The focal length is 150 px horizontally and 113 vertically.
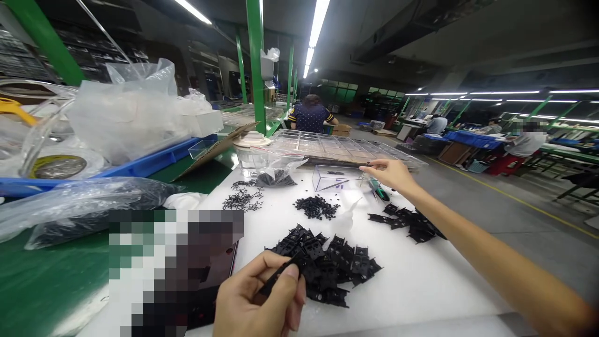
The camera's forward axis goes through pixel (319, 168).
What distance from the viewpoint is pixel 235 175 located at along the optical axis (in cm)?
42.7

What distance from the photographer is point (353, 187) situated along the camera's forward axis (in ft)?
1.364

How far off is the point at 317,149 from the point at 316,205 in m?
0.275

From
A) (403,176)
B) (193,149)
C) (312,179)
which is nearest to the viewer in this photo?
(403,176)

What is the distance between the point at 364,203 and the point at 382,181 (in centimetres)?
9.4

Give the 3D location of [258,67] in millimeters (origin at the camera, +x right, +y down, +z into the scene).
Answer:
(-218, -481, 540)

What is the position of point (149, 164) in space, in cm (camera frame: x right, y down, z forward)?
(-45.3, -1.1, 40.2)

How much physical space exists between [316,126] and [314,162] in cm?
94.2

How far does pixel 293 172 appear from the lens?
1.526 ft

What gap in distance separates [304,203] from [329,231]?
0.295 ft

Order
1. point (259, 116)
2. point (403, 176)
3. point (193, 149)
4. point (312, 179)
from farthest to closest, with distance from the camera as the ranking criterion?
1. point (259, 116)
2. point (193, 149)
3. point (312, 179)
4. point (403, 176)

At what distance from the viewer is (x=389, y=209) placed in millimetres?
354

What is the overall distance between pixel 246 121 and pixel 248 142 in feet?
3.054

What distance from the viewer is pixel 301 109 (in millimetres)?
1335

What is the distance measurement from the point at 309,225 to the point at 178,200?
0.924ft

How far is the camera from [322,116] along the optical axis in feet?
4.497

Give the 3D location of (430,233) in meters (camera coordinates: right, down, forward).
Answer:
(0.223, 0.174, 0.300)

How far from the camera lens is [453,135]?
9.639 feet

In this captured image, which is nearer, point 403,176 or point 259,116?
point 403,176

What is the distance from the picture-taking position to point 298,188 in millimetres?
387

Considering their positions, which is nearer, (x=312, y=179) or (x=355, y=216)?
(x=355, y=216)

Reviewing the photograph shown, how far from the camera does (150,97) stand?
0.317m
